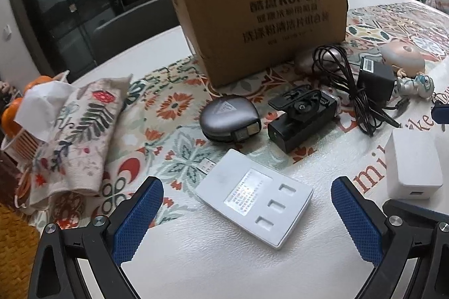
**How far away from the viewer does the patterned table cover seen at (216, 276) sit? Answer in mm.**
107 mm.

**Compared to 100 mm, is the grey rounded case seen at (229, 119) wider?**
No.

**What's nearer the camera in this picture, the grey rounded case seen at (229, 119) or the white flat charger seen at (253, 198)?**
The white flat charger.

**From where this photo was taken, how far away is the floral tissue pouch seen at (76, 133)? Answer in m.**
0.165 m.

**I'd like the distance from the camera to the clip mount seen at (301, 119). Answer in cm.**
15.9 cm.

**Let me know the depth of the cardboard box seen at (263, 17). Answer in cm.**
20.8 cm.

